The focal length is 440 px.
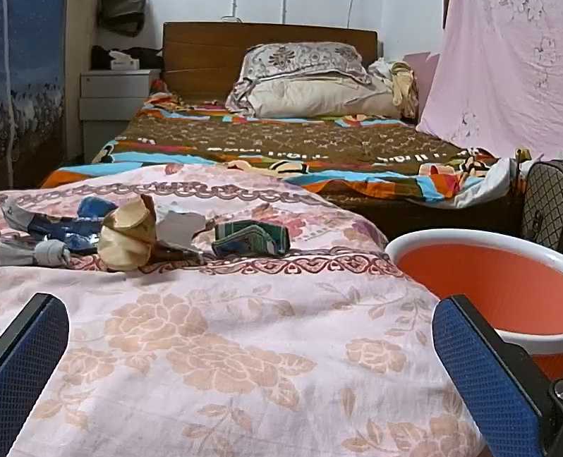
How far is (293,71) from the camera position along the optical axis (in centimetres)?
227.7

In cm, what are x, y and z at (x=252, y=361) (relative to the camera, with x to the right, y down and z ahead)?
(-1.5, 7.6, 23.9)

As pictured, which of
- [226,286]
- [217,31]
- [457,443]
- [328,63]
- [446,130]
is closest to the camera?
[457,443]

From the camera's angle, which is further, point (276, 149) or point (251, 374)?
point (276, 149)

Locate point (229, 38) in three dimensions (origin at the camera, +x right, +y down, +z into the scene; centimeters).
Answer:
(-32.0, -120.0, 255.6)

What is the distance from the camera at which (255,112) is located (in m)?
2.129

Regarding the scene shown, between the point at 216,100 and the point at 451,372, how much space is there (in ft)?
8.833

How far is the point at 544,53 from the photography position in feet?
4.095

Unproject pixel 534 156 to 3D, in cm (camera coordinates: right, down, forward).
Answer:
(90.0, -22.4, 133.6)

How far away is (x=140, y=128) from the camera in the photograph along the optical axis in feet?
5.368

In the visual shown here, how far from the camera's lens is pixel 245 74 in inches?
93.33

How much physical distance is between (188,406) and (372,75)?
243.9 cm

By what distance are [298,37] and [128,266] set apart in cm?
262.0

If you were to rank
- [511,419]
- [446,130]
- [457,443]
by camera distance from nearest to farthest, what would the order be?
[511,419] → [457,443] → [446,130]

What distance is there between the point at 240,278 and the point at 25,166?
58.54 inches

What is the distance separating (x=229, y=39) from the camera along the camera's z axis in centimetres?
255.6

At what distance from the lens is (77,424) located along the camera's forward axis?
175mm

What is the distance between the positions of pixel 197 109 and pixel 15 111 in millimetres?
1174

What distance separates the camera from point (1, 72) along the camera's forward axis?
1157 millimetres

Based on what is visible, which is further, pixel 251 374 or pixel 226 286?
pixel 226 286

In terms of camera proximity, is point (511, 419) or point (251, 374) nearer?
point (511, 419)

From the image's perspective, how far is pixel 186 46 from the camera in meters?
2.535

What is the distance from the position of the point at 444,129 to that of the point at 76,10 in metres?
1.998
